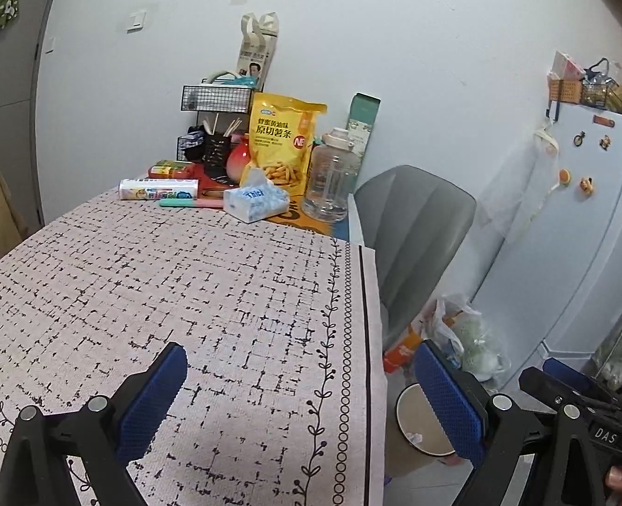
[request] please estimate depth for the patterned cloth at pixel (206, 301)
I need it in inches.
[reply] 15 inches.
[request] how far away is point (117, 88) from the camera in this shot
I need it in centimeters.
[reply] 92 centimeters.
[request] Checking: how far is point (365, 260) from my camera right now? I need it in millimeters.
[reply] 590 millimeters.
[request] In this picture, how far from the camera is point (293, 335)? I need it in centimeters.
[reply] 36 centimeters.
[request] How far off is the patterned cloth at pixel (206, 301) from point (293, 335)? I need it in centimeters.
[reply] 13 centimeters.
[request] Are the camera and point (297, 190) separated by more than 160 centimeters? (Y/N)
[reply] N.
